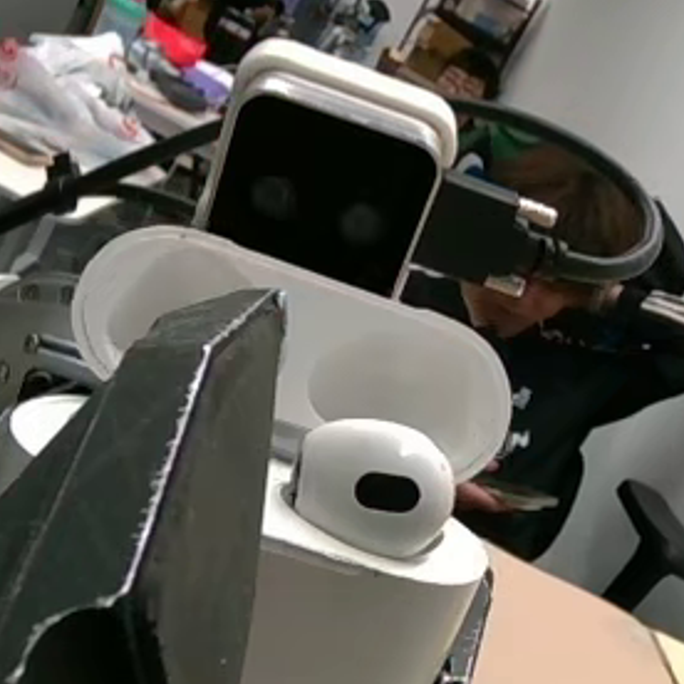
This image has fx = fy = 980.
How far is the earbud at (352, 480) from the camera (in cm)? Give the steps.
Actual span ≈ 2.3 cm
Edge pixels: (295, 466), (452, 505)
Apparent span = √((452 − 295)² + (505 − 466)²) = 162 px
Distance = focal length × actual span / apparent span = 980 × 2.3 / 162 = 13.9 cm
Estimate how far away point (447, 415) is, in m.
0.178
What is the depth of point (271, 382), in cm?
9.6
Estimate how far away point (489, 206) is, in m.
0.194
